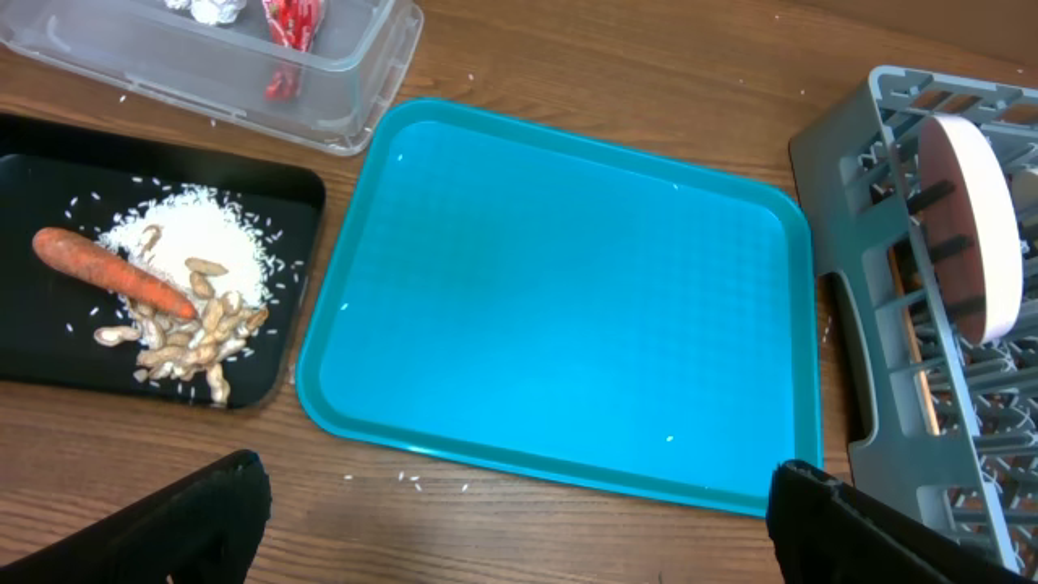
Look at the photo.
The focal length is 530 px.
In the camera's frame, with x right, y up, z backward, what is the (x, y, z) position of the carrot in centimetres? (-31.1, 3.0, -35.4)
